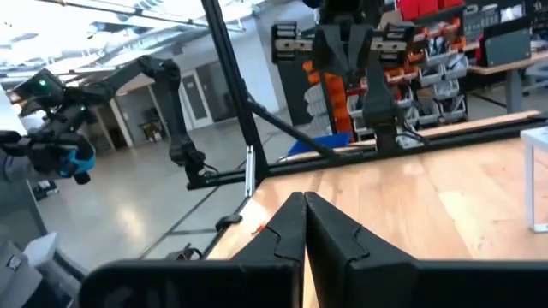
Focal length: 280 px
depth from camera for pixel (350,27)
A rough figure will do. Reply in plain English. It's 0.3m away.
which one is more distant pixel (443,54) or pixel (71,245)
Reply in plain English. Pixel (71,245) sits farther back.
Along the viewing direction, how far away is pixel (38,63)? A rough figure will do. Reply in plain English. Estimated at 4.5m.
Tell me the distance between the camera and pixel (378,115). A rough figure will do. Reply in plain English. The depth is 0.7m.
How far away from the viewer does pixel (231,20) sit? A rough figure will do. Reply in plain English. About 5.1m.
Depth reading at pixel (62,214)? A rough figure will do. Reply in plain English. Pixel (62,214) sits about 4.2m away.
Let me check the distance from pixel (38,63) to pixel (443,54). A rough figure will do. Reply in plain English. Somewhere around 5.8m.
